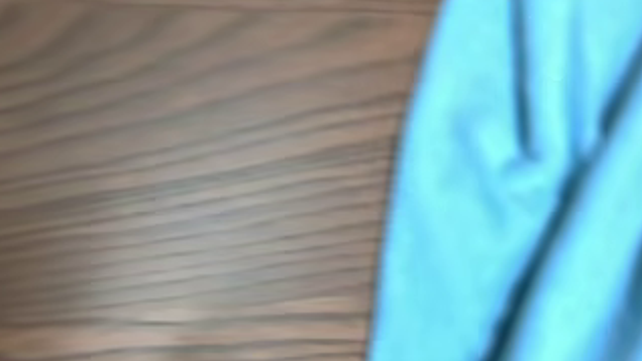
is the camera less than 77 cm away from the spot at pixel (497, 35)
Yes.
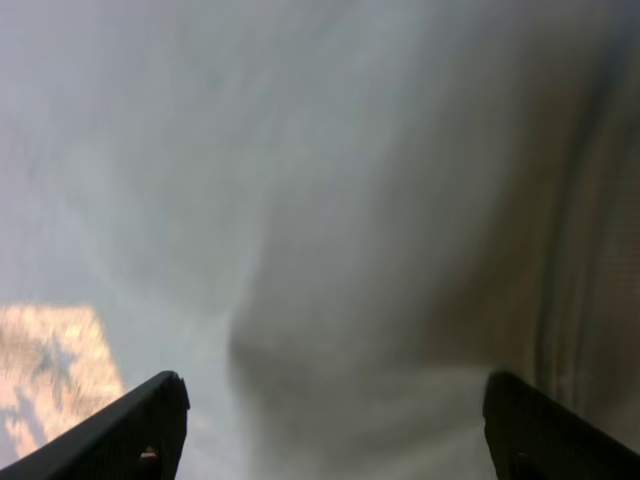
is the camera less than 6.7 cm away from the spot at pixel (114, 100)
No.
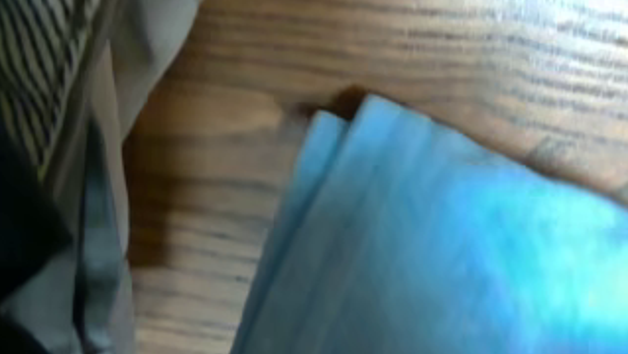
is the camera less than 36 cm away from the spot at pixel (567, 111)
Yes.
